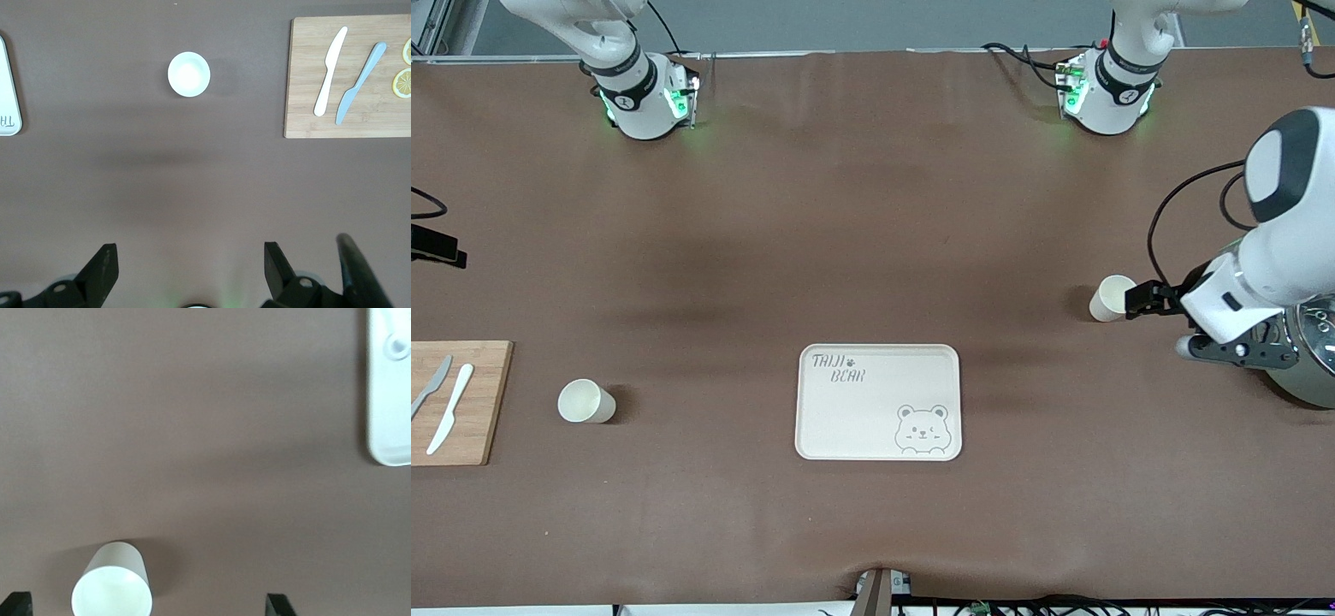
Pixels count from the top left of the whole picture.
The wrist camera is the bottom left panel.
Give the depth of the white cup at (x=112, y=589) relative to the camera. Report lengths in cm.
Roughly 38.0 cm
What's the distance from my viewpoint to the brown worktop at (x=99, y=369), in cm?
Roughly 40.5 cm
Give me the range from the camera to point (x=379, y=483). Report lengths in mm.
Roughly 482 mm
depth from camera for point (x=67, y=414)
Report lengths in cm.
Roughly 40.9 cm
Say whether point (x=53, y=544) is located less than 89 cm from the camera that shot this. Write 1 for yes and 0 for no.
1
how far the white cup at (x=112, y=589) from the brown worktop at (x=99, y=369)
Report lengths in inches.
Roughly 8.8 in
